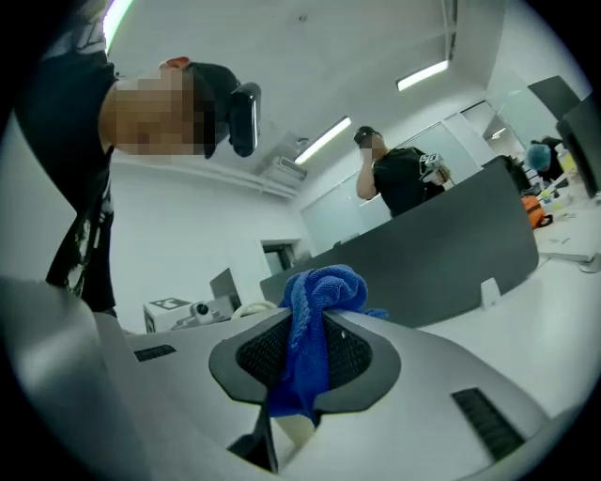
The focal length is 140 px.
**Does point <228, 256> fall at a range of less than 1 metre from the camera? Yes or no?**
No.

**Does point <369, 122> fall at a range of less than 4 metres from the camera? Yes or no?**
Yes.

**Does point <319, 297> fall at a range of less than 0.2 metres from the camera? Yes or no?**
Yes.

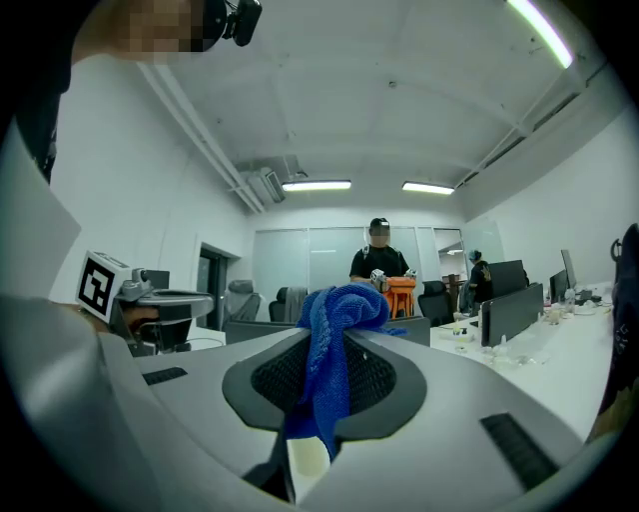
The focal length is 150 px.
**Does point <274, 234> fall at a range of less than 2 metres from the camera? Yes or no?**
No.

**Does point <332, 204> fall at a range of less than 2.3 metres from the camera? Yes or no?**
No.

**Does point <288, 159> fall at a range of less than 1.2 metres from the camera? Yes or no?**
No.

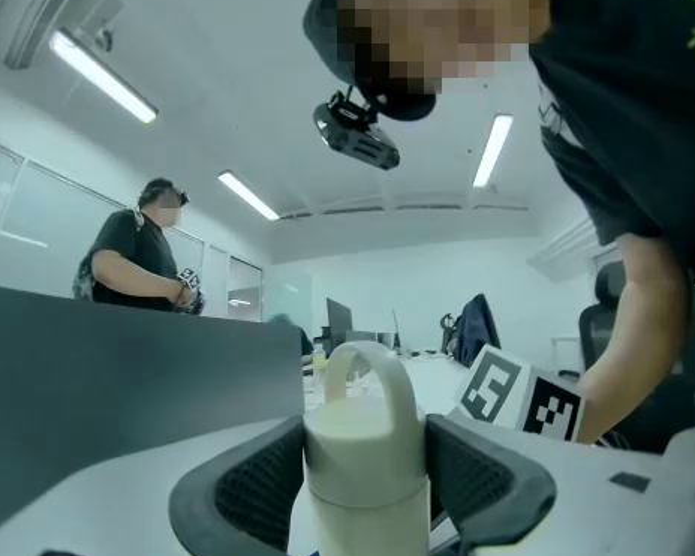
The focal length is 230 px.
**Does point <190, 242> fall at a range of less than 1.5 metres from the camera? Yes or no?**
No.

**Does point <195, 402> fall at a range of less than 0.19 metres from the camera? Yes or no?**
No.

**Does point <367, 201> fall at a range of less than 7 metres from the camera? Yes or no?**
Yes.

